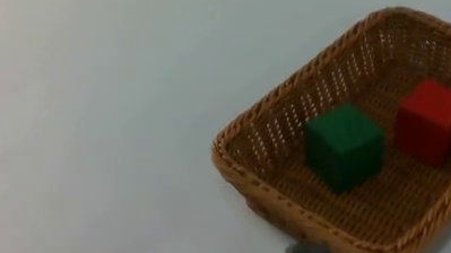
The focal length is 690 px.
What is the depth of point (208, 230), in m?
0.58
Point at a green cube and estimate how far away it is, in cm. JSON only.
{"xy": [344, 142], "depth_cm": 57.2}
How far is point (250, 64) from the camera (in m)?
0.75
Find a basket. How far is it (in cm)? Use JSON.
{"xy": [376, 225], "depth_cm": 57.1}
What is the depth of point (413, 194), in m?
0.59
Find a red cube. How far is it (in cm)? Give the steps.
Location: (434, 114)
Endpoints: (414, 156), (448, 88)
Span in the image = √((448 − 414)² + (156 − 88)²) = 76 px
True span ≈ 6.9 cm
Depth = focal length × true span ÷ span in the image = 690 × 6.9 ÷ 76 = 62.6 cm
